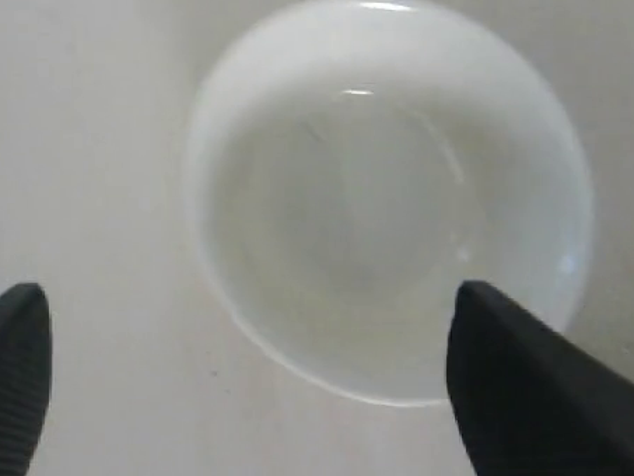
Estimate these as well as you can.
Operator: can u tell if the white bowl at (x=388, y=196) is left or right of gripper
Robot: Right, that's it.
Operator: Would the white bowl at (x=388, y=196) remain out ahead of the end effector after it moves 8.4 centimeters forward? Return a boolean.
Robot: True
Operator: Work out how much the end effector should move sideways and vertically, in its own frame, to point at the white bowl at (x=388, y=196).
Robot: Go 5.2 centimeters to the right and 3.9 centimeters down.
